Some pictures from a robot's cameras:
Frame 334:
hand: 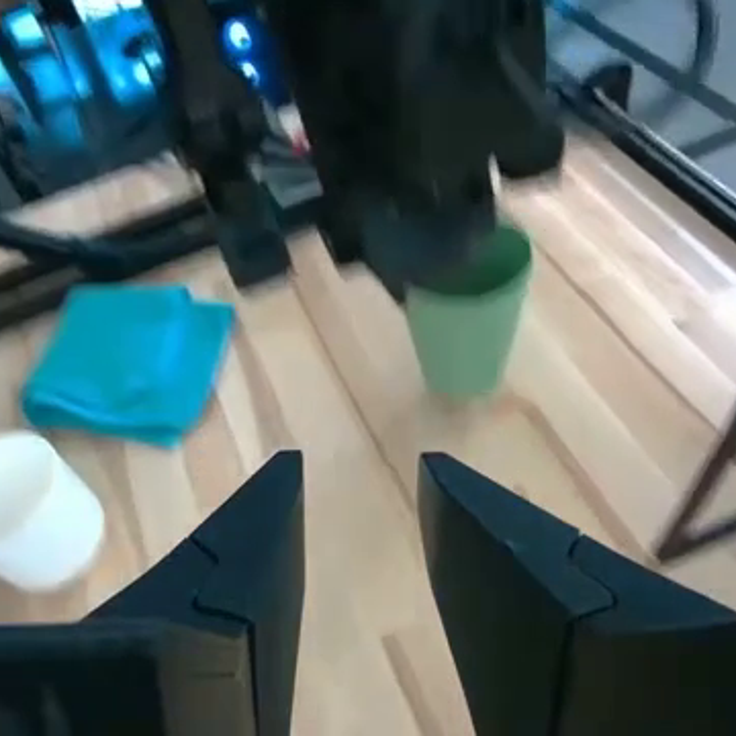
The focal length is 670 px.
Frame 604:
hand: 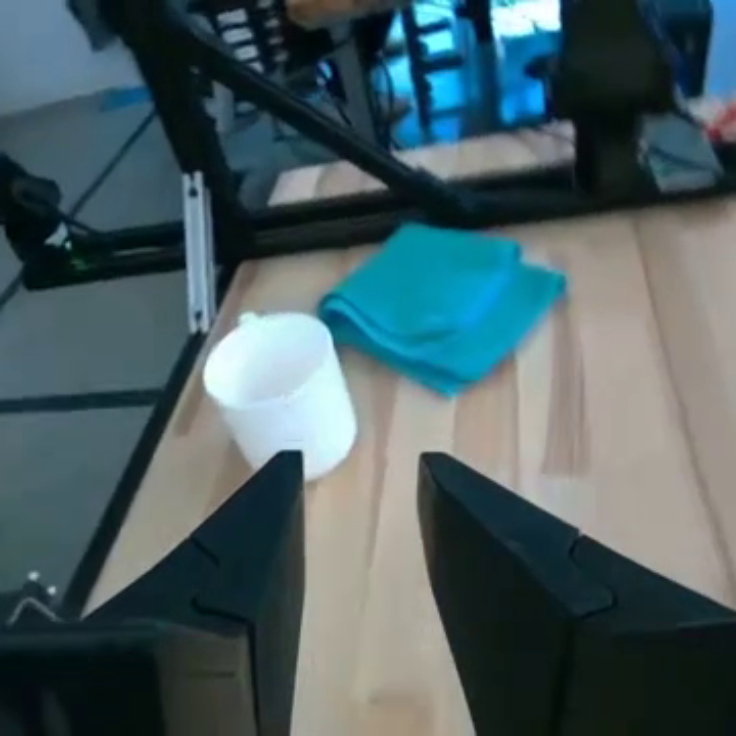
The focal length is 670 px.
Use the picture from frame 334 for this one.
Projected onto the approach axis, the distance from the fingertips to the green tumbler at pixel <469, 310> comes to 307 mm.
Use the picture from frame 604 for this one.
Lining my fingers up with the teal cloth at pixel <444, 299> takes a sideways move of 94 mm right.
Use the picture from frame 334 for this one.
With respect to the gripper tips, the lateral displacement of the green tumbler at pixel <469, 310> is 85 mm right.
